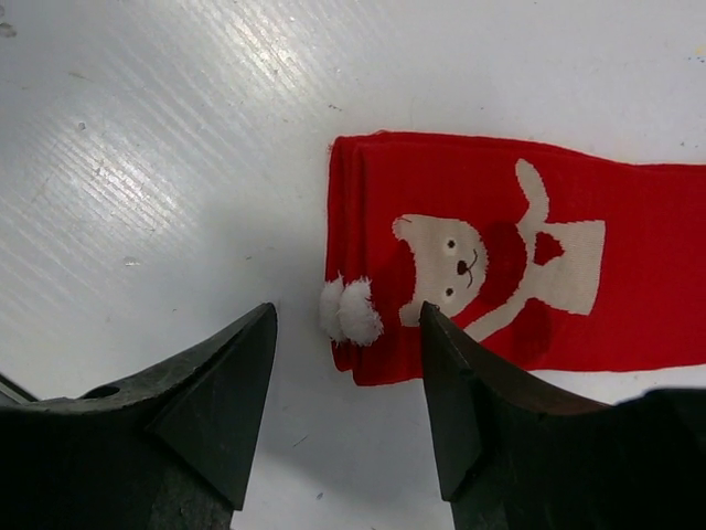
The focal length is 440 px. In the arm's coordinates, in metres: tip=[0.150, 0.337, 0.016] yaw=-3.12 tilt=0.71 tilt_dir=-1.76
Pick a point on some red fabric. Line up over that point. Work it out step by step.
Red fabric: at (641, 320)
Spot straight below the gripper: (346, 316)
Gap right in the picture: about 0.120 m
Gap up in the picture: about -0.009 m
Picture right, in the arm's axes = (cos(yaw), sin(yaw)) = (cos(-3.12), sin(-3.12)) = (-1.000, -0.022)
Picture up, in the arm's axes = (-sin(yaw), cos(yaw)) = (0.022, -1.000)
Move = gap right * picture right + gap up * picture up = 0.120 * (-1.000, -0.022) + (-0.009) * (0.022, -1.000) = (-0.120, 0.006) m
Goal = tip + move = (0.150, 0.337) + (-0.120, 0.006) = (0.030, 0.343) m
Length of the move = sqrt((-0.120)^2 + 0.006^2) = 0.120 m
Lined up to begin with (within 0.02 m)? 0.120 >= 0.02, so no
